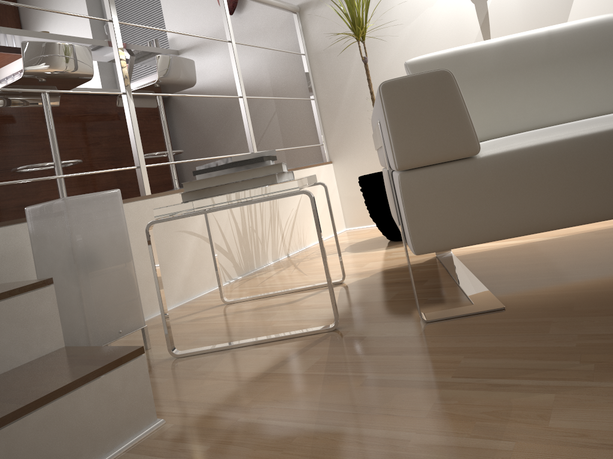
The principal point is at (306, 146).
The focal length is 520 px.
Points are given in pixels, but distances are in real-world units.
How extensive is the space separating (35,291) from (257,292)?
1019mm

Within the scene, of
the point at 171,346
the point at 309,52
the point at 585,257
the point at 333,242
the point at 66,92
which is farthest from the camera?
the point at 309,52

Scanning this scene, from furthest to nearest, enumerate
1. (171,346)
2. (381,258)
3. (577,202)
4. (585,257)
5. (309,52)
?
(309,52) > (381,258) > (585,257) > (171,346) > (577,202)

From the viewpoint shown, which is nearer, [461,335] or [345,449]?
[345,449]

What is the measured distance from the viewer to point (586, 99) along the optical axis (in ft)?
5.51

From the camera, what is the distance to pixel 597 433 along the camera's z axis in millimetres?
690

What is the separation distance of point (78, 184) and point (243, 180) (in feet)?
7.15

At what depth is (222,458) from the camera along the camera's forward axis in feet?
2.70

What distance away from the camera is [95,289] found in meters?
1.42

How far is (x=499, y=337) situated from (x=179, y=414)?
662 millimetres

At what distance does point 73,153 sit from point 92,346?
2.43 m

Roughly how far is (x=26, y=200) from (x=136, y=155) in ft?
4.21

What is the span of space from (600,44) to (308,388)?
143 cm

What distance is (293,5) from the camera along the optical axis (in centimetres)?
336

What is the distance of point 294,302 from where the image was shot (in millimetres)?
1738

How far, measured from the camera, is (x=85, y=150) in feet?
10.9

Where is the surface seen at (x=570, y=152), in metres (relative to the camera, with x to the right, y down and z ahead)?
(0.55, 0.01, 1.10)

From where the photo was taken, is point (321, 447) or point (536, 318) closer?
point (321, 447)

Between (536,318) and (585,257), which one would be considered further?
(585,257)

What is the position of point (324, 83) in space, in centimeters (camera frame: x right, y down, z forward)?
(12, -40, 337)

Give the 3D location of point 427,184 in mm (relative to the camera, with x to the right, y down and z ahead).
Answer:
(262, 85, 1133)

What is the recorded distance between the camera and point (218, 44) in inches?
149

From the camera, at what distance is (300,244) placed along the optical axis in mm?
2877
